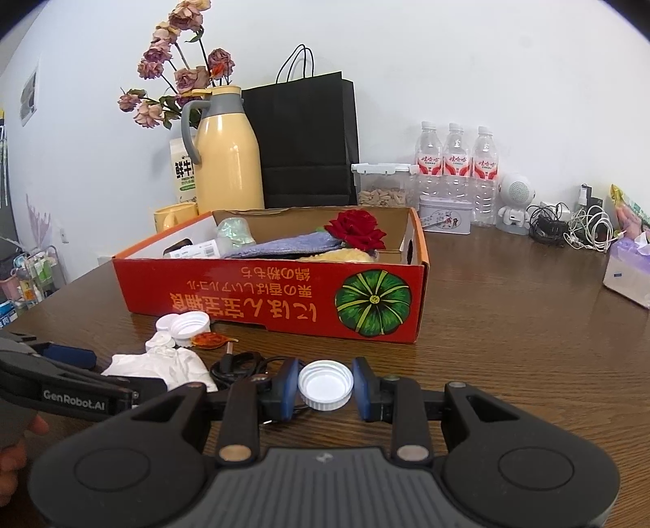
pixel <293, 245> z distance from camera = 12.2 inches
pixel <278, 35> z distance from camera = 22.0 inches
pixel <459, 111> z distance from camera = 21.3 inches
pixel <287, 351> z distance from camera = 9.7 inches
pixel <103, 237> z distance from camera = 42.5 inches
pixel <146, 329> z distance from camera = 11.1 inches
